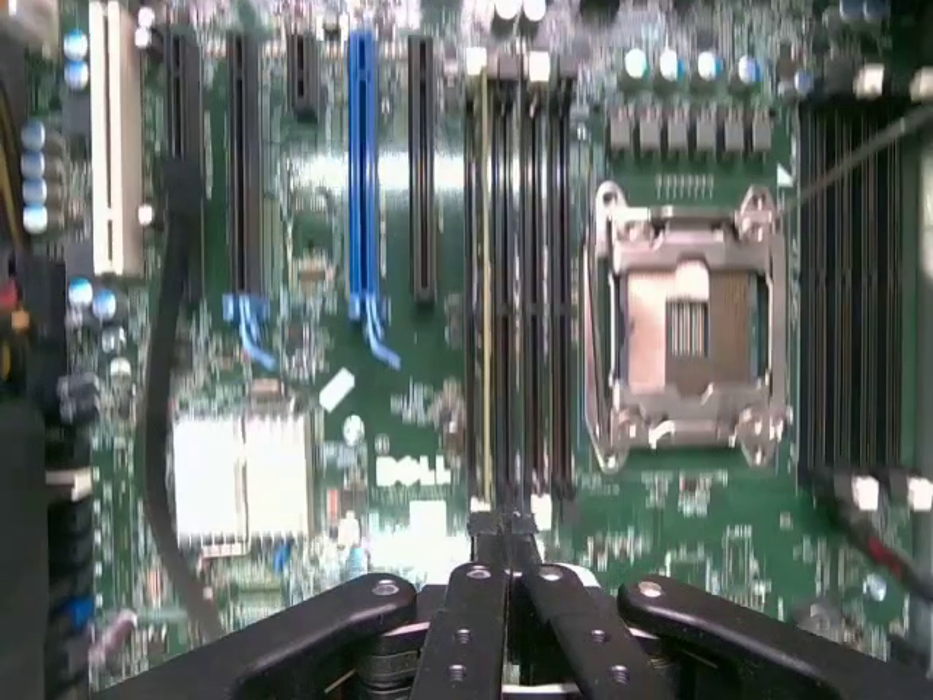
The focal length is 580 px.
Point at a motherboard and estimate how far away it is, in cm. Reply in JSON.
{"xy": [510, 258], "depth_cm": 20.5}
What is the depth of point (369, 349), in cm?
20.4
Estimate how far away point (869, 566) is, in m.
0.218
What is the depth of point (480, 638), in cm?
8.4
